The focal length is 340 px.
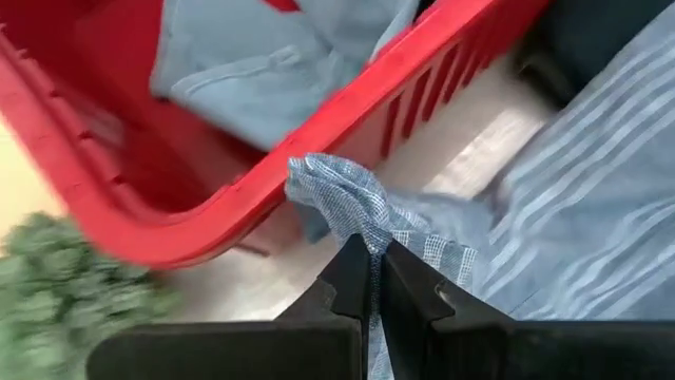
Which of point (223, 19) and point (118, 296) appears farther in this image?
point (223, 19)

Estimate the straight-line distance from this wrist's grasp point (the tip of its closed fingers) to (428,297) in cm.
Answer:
4.4

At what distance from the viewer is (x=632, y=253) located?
0.322 meters

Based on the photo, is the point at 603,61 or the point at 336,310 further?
the point at 603,61

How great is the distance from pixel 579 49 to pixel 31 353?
1.771ft

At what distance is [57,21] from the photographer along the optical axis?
0.401m

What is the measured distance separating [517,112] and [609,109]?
0.084 meters

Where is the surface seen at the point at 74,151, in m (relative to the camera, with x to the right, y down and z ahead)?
(-0.129, -0.020, 0.164)

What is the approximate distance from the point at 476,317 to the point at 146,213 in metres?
0.152

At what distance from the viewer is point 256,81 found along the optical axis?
13.15 inches

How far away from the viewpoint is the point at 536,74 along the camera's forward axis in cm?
38.9

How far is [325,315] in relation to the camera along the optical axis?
0.060 metres

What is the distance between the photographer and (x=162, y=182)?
0.232 m

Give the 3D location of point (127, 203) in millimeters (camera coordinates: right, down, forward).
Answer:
(-101, 5, 160)

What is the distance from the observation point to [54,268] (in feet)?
0.782

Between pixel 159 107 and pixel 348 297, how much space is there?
401 millimetres

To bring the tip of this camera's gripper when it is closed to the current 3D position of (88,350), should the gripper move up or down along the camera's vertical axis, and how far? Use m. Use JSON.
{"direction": "down", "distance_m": 0.094}

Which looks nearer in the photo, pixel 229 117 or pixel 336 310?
pixel 336 310

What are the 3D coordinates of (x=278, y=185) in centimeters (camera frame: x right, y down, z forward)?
(-2.8, -0.4, 15.6)

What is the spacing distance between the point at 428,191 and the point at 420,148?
0.051m

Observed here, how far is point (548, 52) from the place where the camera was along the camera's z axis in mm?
368

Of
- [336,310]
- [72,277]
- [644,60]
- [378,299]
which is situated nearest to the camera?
[336,310]

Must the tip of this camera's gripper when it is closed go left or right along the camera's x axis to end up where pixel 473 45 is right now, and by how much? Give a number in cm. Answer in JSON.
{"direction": "right", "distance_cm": 9.8}

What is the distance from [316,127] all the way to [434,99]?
19.3 cm

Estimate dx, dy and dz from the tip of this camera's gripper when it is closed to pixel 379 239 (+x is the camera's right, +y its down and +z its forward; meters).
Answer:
(0.001, -0.006, -0.009)

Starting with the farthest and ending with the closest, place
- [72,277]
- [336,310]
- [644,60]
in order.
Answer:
[644,60] → [72,277] → [336,310]

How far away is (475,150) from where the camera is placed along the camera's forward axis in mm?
379
